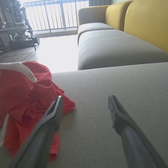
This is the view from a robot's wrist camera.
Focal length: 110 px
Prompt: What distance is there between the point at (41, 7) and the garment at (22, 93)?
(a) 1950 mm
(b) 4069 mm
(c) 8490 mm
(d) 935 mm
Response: b

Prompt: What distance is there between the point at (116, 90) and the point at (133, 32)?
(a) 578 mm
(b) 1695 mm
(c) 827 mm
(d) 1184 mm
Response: d

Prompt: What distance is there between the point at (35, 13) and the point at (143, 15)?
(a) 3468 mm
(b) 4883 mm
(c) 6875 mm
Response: a

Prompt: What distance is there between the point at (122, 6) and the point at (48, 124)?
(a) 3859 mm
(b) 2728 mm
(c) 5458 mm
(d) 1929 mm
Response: d

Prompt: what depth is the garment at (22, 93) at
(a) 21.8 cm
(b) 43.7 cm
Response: a

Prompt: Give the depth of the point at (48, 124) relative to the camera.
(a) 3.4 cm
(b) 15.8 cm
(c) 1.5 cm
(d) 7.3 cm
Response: d

